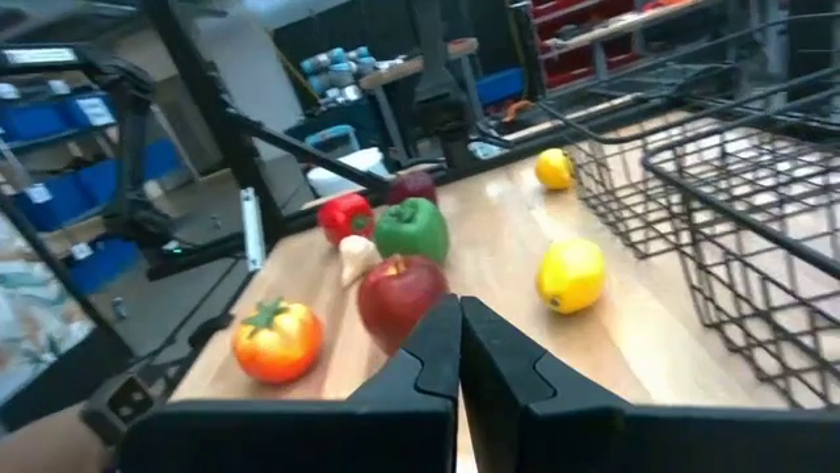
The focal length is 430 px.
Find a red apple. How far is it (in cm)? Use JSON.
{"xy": [403, 287], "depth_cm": 31.7}
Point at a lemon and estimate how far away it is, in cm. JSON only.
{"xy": [572, 267], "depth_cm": 32.4}
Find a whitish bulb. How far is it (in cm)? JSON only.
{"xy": [357, 248], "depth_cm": 52.3}
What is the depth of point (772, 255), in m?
0.326
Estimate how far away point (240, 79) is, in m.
4.450
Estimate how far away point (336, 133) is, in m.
2.736
